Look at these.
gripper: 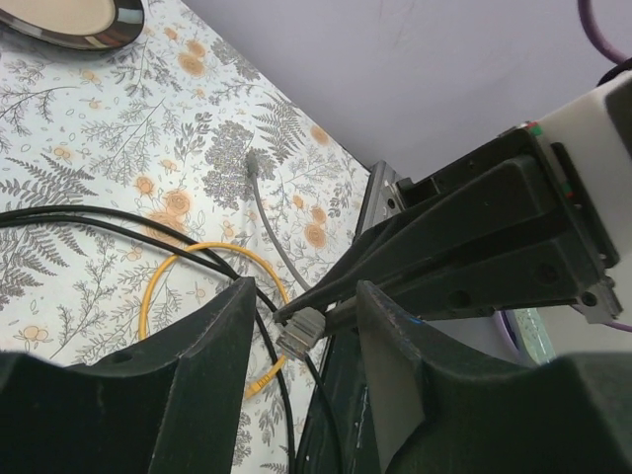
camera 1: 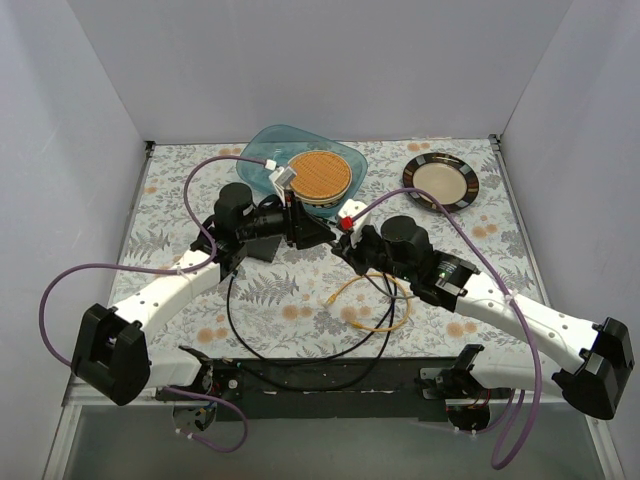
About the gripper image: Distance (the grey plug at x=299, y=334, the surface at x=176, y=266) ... 27.8 cm
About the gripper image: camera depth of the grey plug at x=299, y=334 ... 15.7 cm
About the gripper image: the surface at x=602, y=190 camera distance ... 13.2 cm
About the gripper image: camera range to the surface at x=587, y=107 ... 13.1 cm
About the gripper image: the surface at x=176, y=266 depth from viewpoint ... 40.1 cm
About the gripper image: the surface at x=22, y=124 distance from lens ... 36.5 cm
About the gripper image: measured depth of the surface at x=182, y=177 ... 45.6 cm
